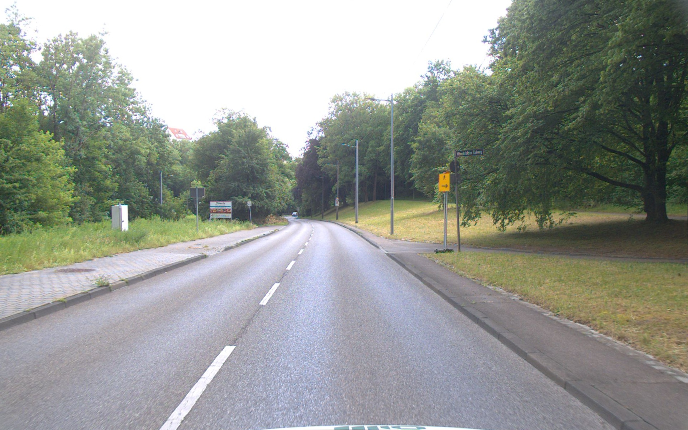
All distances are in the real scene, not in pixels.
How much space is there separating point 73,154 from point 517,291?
53126 mm

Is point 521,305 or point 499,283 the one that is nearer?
point 521,305

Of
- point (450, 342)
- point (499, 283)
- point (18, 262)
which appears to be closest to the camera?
point (450, 342)

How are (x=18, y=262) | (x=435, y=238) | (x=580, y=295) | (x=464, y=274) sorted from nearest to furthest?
(x=580, y=295) < (x=464, y=274) < (x=18, y=262) < (x=435, y=238)

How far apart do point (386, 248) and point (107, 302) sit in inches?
602

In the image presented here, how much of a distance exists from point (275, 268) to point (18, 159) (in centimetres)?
3017

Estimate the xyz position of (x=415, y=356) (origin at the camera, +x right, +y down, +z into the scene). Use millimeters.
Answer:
(717, 1493, 6259)

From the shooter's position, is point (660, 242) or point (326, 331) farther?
point (660, 242)

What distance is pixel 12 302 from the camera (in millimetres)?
9712

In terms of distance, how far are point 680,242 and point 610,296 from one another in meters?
11.9

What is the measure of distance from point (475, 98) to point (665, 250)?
30.8 ft

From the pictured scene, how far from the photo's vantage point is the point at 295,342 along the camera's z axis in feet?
23.3

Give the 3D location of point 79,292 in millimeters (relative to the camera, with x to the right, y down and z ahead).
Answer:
(-5107, 1459, 10925)

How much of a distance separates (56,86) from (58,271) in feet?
145

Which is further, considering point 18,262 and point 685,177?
point 685,177

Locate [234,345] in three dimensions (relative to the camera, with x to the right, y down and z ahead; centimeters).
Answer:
(-137, 151, 685)

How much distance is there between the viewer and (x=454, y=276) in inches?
521

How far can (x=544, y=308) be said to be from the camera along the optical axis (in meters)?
8.85

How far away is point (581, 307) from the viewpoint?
324 inches

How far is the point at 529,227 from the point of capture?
30273 millimetres

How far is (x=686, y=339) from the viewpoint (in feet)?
20.3

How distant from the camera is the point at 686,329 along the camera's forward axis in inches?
254

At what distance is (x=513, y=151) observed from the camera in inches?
810
